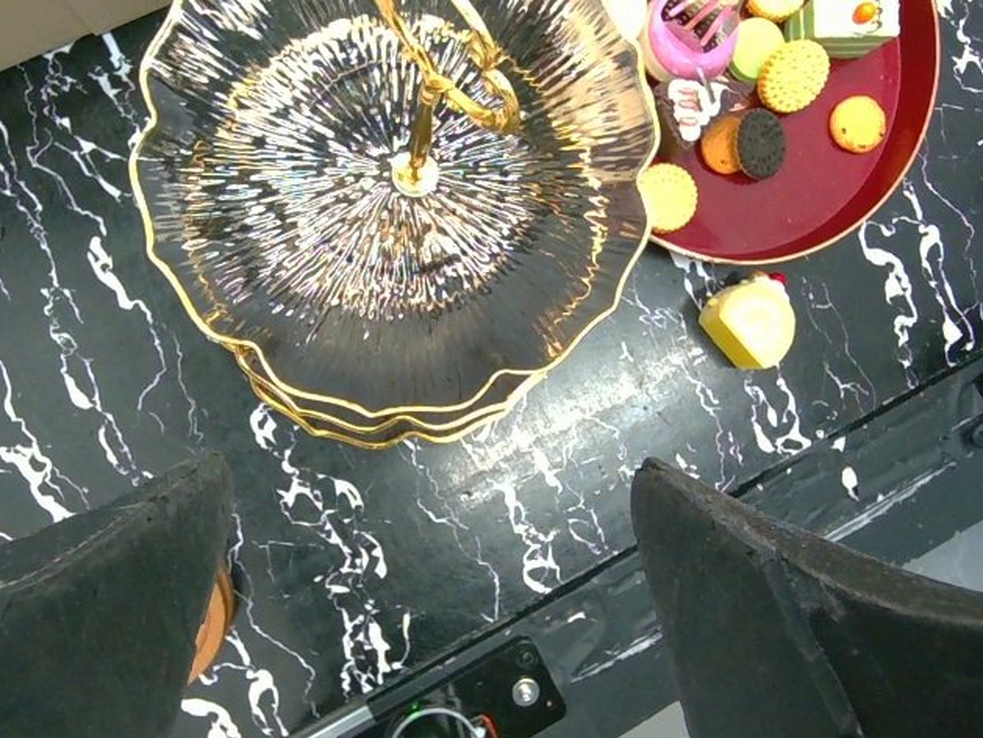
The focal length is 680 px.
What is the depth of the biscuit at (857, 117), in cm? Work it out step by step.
Real size ≈ 4.2 cm
Endpoints: (857, 96), (857, 152)
Apparent size = 152 - 96 = 56 px
Distance = focal length · real size / apparent size = 680 · 4.2 / 56 = 51.0 cm
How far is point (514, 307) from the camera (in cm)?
22.8
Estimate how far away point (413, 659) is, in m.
0.492
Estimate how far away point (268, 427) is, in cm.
47.1
